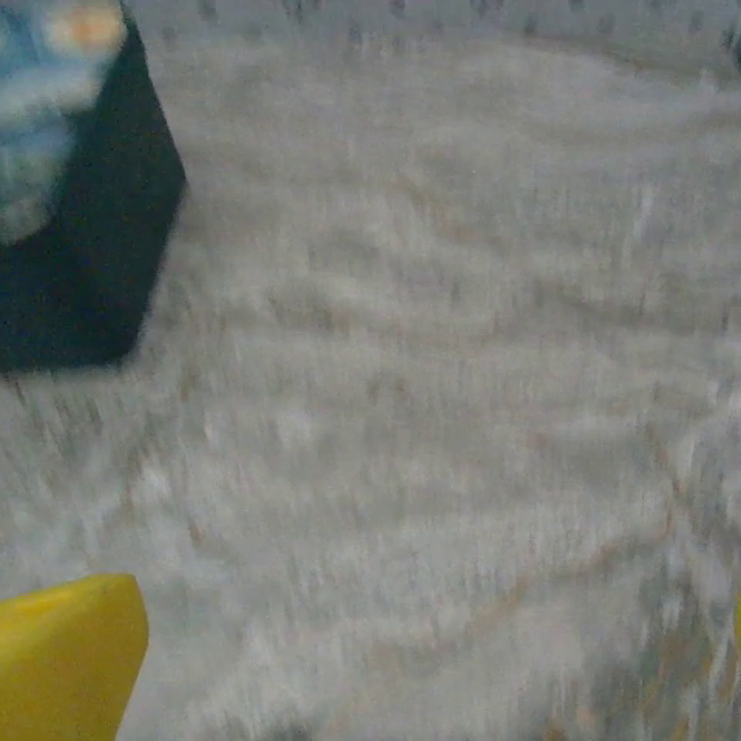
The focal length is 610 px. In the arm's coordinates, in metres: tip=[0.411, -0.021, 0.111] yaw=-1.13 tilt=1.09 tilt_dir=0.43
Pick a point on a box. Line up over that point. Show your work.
Box: pixel (64, 176)
Spot straight below the gripper: (434, 701)
Error right in the picture ≈ -0.111 m
Error up in the picture ≈ 0.129 m
Picture right, in the arm's axes = (cos(yaw), sin(yaw)) = (cos(-1.13), sin(-1.13)) = (0.427, -0.904)
Picture up, in the arm's axes = (-sin(yaw), cos(yaw)) = (0.904, 0.427)
Move = error right · picture right + error up · picture up = -0.111 · (0.427, -0.904) + 0.129 · (0.904, 0.427) = (0.069, 0.155) m
New position = tip + move = (0.411, -0.021) + (0.069, 0.155) = (0.480, 0.134) m
Distance to move = √(0.069² + 0.155²) = 0.170 m
Already lined up (within 0.02 m)? 0.170 ≥ 0.02, so no
